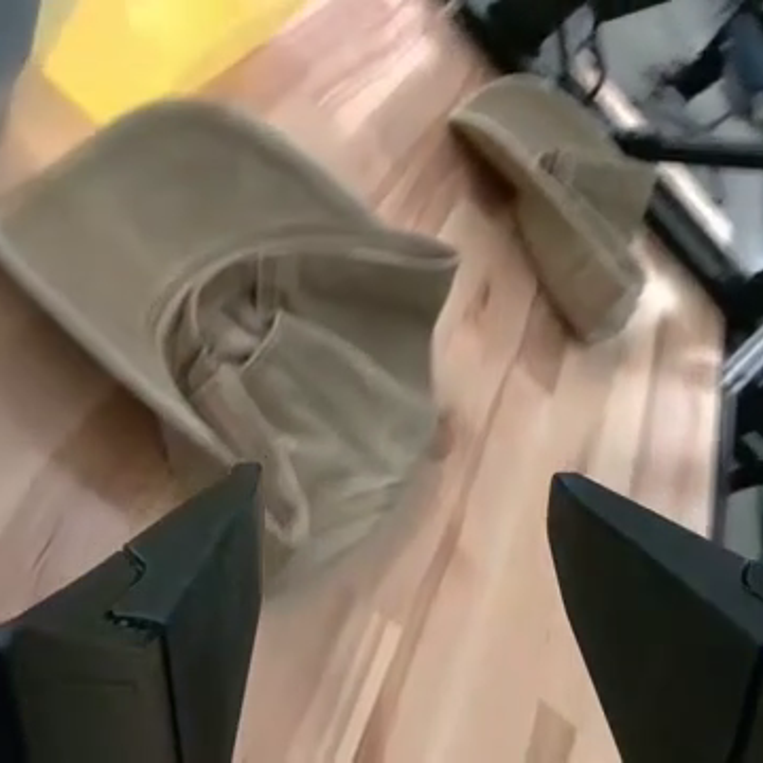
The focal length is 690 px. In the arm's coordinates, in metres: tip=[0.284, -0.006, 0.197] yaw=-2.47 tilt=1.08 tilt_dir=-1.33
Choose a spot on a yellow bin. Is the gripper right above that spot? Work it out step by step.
Yellow bin: pixel (134, 51)
Where the gripper would land: (56, 689)
Error right in the image ≈ -0.047 m (measured in the arm's xy plane; from this camera angle, the point appears right of the landing spot)
Error up in the image ≈ 0.279 m
Image right, in the arm's axes = (cos(yaw), sin(yaw)) = (cos(-2.47), sin(-2.47)) = (-0.783, -0.622)
Image up, in the arm's axes = (-sin(yaw), cos(yaw)) = (0.622, -0.783)
Move = error right × image right + error up × image up = -0.047 × (-0.783, -0.622) + 0.279 × (0.622, -0.783) = (0.210, -0.189) m
Target = tip + move = (0.284, -0.006) + (0.210, -0.189) = (0.494, -0.195) m
Length of the move = √(0.210² + (-0.189)²) = 0.283 m
Lined up (within 0.02 m)? 0.283 ≥ 0.02, so no
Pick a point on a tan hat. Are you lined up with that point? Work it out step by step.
Tan hat: pixel (204, 257)
Where the gripper would land: (56, 689)
Error right in the image ≈ 0.014 m
Error up in the image ≈ 0.194 m
Image right, in the arm's axes = (cos(yaw), sin(yaw)) = (cos(-2.47), sin(-2.47)) = (-0.783, -0.622)
Image up, in the arm's axes = (-sin(yaw), cos(yaw)) = (0.622, -0.783)
Move = error right × image right + error up × image up = 0.014 × (-0.783, -0.622) + 0.194 × (0.622, -0.783) = (0.110, -0.161) m
Target = tip + move = (0.284, -0.006) + (0.110, -0.161) = (0.394, -0.167) m
Length of the move = √(0.110² + (-0.161)²) = 0.195 m
Lined up (within 0.02 m)? 0.195 ≥ 0.02, so no
